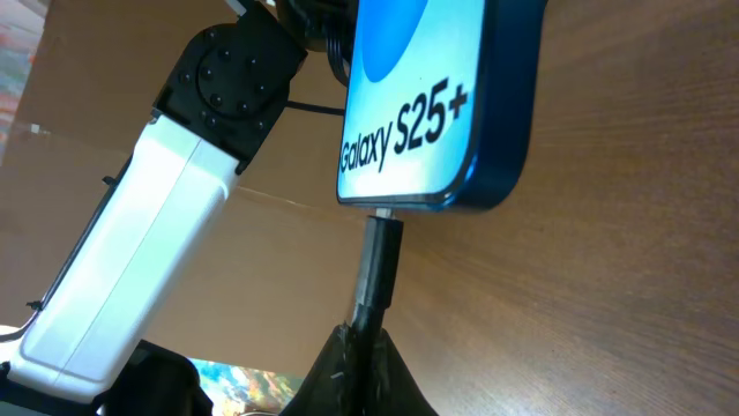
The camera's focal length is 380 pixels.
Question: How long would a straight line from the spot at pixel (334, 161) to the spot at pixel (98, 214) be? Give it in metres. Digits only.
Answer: 0.700

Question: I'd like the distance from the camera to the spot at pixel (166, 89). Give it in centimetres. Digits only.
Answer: 20.8

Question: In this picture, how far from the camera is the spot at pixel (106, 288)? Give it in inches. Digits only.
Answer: 8.7

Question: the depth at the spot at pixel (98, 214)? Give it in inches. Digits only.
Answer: 8.8

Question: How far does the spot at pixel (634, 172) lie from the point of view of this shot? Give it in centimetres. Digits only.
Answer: 31.0

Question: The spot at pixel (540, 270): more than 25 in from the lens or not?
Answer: No.

